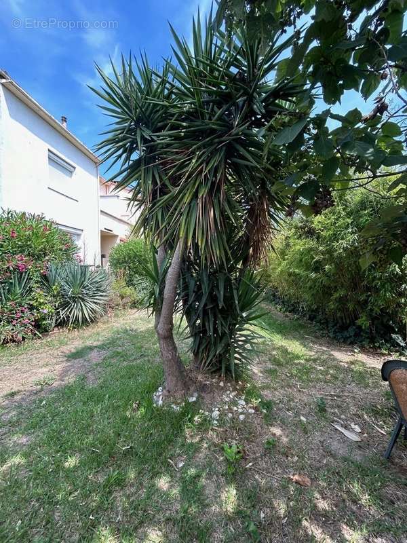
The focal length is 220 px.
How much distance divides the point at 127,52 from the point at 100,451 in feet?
13.5

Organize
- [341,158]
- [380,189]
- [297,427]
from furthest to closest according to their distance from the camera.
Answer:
1. [380,189]
2. [297,427]
3. [341,158]

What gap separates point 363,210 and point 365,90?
346cm

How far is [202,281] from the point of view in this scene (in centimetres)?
263

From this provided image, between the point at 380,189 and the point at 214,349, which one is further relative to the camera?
the point at 380,189

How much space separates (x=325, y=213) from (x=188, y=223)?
376 centimetres

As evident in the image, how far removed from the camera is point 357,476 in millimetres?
1893

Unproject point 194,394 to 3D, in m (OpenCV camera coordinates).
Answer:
(-0.11, 1.49, 2.70)

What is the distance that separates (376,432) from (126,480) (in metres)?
2.59

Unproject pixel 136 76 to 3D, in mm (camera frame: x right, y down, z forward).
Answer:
(-754, -2201, 2525)

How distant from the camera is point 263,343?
504 centimetres

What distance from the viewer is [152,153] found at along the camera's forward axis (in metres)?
2.29

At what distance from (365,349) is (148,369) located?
15.2 feet

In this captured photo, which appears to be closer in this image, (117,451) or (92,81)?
(117,451)

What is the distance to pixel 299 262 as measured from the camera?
5449 mm

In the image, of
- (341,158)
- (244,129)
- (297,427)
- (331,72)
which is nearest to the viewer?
(331,72)

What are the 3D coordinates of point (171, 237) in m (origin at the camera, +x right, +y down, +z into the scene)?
(-0.35, -0.37, 2.45)

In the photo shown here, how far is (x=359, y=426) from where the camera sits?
2523 mm

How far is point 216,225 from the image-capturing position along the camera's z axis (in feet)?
6.86

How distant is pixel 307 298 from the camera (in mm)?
5762

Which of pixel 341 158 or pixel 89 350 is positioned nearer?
pixel 341 158

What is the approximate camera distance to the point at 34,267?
5.21 meters

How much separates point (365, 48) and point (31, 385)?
16.0 ft
